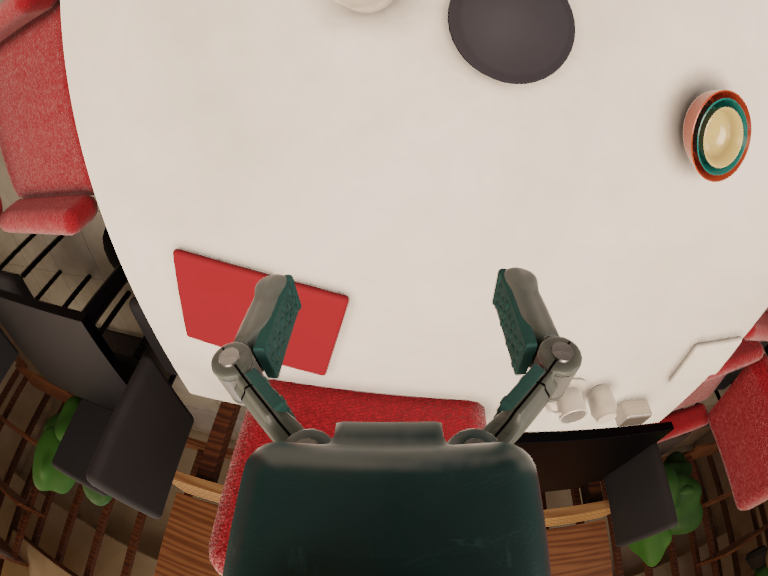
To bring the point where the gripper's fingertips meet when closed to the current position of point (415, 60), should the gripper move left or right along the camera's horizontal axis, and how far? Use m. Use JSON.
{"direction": "right", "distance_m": 0.031}

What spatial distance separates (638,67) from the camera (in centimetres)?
28.0

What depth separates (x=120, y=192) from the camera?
17.52 inches

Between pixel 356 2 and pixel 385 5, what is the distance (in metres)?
0.068

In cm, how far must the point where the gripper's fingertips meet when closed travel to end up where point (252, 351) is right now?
5.3

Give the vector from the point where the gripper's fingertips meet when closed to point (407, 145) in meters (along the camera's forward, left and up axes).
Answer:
(0.273, -0.025, 0.172)

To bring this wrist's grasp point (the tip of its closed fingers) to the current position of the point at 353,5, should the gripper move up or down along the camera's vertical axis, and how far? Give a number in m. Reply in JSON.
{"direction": "up", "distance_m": 0.245}

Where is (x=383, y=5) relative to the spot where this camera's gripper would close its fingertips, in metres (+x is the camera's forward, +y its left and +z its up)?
(0.141, 0.004, 0.280)

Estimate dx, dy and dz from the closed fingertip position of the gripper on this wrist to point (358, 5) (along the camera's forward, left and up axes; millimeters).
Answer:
(108, 26, 245)

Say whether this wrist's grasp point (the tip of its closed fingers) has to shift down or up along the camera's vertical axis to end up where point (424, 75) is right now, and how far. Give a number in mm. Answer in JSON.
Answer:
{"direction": "up", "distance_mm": 238}

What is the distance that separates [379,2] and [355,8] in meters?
0.023

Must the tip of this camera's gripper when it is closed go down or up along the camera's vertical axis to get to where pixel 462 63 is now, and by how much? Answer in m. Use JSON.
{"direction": "up", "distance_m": 0.249}

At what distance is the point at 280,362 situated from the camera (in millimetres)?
103

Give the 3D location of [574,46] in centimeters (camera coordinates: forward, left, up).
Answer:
(28.4, -21.9, 27.7)

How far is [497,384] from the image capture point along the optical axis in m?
0.714

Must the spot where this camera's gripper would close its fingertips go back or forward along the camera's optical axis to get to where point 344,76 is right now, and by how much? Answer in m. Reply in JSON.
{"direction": "forward", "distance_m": 0.219}

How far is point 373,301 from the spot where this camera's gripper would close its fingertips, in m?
0.450

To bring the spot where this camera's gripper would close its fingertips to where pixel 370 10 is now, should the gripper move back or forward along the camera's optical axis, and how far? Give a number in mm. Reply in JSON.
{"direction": "forward", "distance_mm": 144}

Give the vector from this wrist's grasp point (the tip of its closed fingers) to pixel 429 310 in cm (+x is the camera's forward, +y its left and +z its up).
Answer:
(45.4, -7.3, -3.9)
